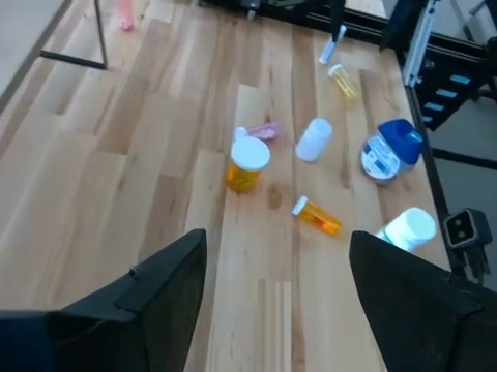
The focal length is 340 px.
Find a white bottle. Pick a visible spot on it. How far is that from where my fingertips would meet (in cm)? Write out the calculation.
Where the fingertips would meet: at (286, 247), depth ~ 11.0 cm
White bottle: at (410, 230), depth ~ 36.8 cm
Ahead = object depth - fingertip depth = 36.8 - 11.0 = 25.8 cm
Right of the fingertips ~ 16.1 cm
Down from the fingertips ~ 2.7 cm
Total distance = sqrt(ahead**2 + right**2 + down**2) = sqrt(25.8**2 + 16.1**2 + 2.7**2) = 30.5 cm
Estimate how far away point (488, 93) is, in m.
2.265
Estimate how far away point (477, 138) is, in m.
2.019
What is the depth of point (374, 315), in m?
0.090
